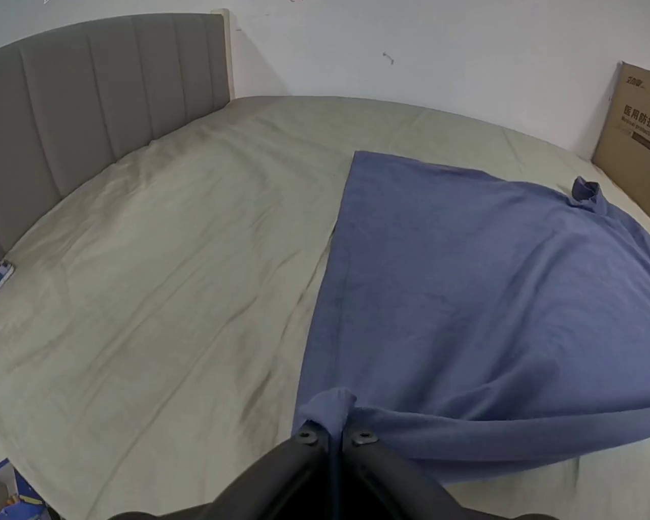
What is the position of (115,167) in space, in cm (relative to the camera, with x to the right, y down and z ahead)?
(-44.4, -20.9, 49.3)

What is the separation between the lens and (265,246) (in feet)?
0.892

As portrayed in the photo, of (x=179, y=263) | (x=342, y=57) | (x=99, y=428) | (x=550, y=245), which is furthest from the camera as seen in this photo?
(x=342, y=57)

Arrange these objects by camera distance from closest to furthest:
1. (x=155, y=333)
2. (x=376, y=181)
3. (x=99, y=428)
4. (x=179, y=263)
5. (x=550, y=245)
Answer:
(x=99, y=428) → (x=155, y=333) → (x=179, y=263) → (x=550, y=245) → (x=376, y=181)

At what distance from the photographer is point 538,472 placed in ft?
0.412

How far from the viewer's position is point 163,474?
0.379 feet

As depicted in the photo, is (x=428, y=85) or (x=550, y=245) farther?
(x=428, y=85)

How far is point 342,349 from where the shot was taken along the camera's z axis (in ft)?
0.611

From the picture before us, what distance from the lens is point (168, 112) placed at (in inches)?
26.27

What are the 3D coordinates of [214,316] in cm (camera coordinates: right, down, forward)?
(-8.5, 4.1, 20.6)

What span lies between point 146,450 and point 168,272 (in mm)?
161

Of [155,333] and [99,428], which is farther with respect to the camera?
[155,333]

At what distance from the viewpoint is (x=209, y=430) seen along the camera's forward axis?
0.139m

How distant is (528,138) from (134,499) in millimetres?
1236

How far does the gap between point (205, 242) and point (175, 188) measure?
16.2 centimetres

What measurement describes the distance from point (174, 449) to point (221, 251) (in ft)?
0.592

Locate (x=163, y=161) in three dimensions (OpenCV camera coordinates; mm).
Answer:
(-299, -190, 470)

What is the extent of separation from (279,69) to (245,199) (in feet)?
2.947

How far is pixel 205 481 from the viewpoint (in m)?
0.116

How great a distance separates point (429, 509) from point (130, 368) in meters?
0.205

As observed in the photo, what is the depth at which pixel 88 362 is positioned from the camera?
16.6 centimetres

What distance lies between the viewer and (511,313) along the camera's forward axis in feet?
0.674

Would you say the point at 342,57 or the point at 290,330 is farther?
the point at 342,57
